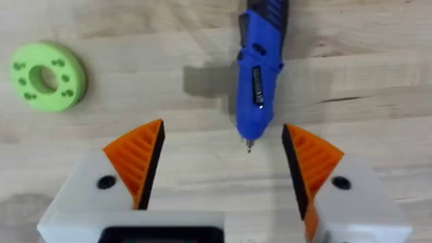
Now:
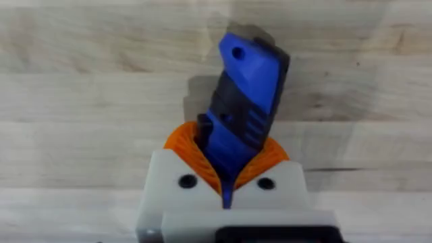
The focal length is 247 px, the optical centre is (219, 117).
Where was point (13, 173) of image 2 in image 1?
[109, 117]
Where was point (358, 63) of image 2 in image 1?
[341, 12]
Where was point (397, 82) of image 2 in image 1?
[369, 23]
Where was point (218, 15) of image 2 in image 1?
out of view
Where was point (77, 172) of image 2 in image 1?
[155, 114]
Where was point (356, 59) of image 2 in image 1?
[340, 9]
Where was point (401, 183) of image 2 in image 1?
[393, 109]
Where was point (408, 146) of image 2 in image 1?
[389, 74]
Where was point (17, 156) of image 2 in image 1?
[116, 102]
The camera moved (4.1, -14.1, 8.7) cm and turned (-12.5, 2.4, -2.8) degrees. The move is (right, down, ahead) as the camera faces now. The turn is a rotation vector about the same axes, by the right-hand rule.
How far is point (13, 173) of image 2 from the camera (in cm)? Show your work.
Match in image 1: (109, 117)
Lens distortion: small
Without the rotation = (109, 117) rotated by (12.5, -2.4, 2.8) degrees = (95, 56)
Disparity in y = 56 - 173 = -117 px
Pixels from centre = 56 - 117 = -61 px
Depth = (focal length * move down - pixels from centre * move ahead) / disparity = (247 * (-14.1) - (-61) * 8.7) / (-117) = (-3482.7 - (-530.7)) / (-117) = -2952 / (-117) = 25.2 cm
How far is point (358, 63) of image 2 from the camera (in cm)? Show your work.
Match in image 1: (341, 12)
Lens distortion: small
Without the rotation = (341, 12) rotated by (12.5, -2.4, 2.8) degrees = (349, -49)
Disparity in y = -49 - 63 = -112 px
Pixels from centre = -49 - 117 = -166 px
Depth = (focal length * move down - pixels from centre * move ahead) / disparity = (247 * (-14.1) - (-166) * 8.7) / (-112) = (-3482.7 - (-1444.2)) / (-112) = -2038.5 / (-112) = 18.2 cm
